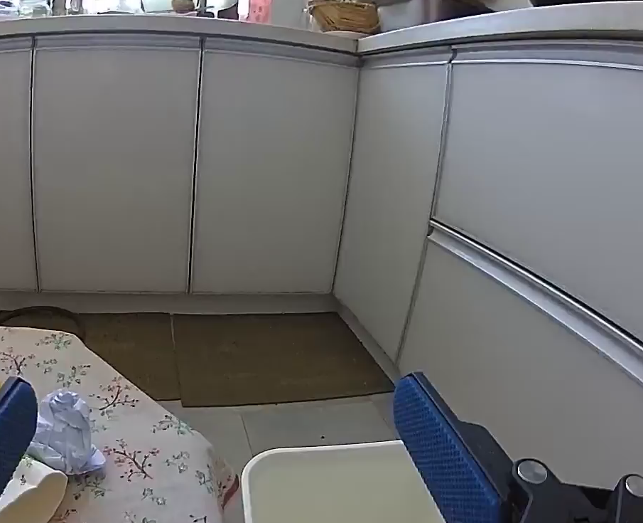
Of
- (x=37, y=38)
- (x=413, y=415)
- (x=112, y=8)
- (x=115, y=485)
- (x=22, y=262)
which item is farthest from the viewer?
(x=112, y=8)

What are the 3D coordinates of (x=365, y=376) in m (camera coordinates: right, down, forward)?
(0.112, 0.269, 1.020)

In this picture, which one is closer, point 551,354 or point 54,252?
point 551,354

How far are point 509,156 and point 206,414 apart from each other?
0.709 m

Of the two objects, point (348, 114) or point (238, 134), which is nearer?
point (238, 134)

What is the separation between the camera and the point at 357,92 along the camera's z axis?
3.512 ft

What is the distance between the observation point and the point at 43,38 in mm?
752

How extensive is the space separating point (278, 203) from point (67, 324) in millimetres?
631

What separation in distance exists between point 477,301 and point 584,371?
24.2 centimetres

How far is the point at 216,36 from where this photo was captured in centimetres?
90.2

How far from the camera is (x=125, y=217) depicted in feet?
3.191

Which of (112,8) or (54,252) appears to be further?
(112,8)

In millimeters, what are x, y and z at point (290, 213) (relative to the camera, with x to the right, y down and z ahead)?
(-77, -122, 1122)

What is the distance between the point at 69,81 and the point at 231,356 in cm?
75.5

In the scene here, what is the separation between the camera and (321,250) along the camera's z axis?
119.1cm

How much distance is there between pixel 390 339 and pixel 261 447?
1.202 ft

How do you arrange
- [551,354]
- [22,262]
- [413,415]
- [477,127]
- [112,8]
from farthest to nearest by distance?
[112,8] > [22,262] > [477,127] > [551,354] > [413,415]

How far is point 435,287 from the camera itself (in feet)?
2.627

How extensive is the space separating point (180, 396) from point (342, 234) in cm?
60.6

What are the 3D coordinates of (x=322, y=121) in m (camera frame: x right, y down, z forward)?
(0.011, -0.348, 1.065)

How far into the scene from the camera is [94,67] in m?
0.824

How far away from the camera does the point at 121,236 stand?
3.230 ft

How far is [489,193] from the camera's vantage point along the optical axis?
0.659 metres
